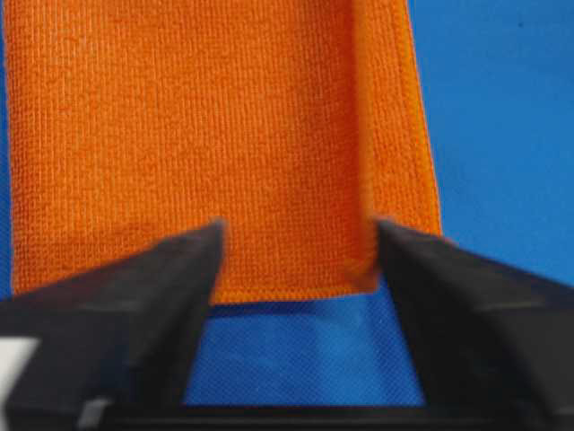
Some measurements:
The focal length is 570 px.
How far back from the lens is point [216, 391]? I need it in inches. 7.4 inches
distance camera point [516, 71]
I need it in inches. 8.4 inches
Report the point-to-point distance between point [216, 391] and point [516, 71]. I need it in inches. 6.2 inches
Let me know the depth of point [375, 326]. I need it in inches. 7.6 inches
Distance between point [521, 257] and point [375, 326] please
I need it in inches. 2.3 inches
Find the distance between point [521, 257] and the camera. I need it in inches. 7.9 inches
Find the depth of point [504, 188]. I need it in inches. 8.1 inches
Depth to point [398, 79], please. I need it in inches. 8.0 inches
